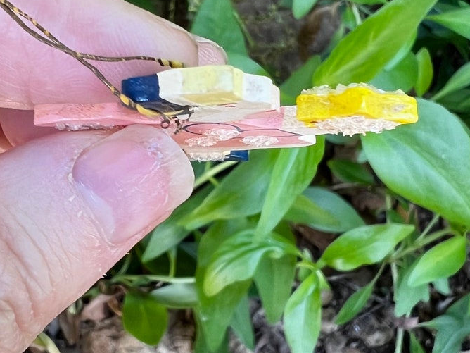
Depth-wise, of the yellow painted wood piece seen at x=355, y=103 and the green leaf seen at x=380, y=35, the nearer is the yellow painted wood piece.
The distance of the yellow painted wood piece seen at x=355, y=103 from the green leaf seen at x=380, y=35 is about 1.5 inches.
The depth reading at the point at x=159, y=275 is 9.0 inches.
